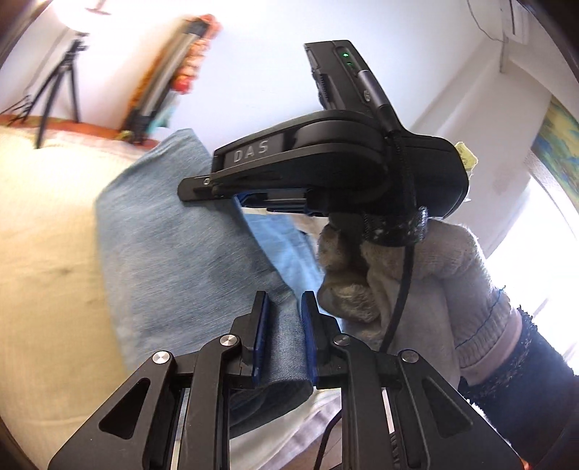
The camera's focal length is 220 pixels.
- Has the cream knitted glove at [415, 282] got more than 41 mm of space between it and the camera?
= yes
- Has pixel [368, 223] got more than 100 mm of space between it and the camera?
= no
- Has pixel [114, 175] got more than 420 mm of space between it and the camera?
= no
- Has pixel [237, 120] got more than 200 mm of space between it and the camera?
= yes
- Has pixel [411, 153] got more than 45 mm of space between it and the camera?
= yes
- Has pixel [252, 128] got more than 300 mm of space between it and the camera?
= yes
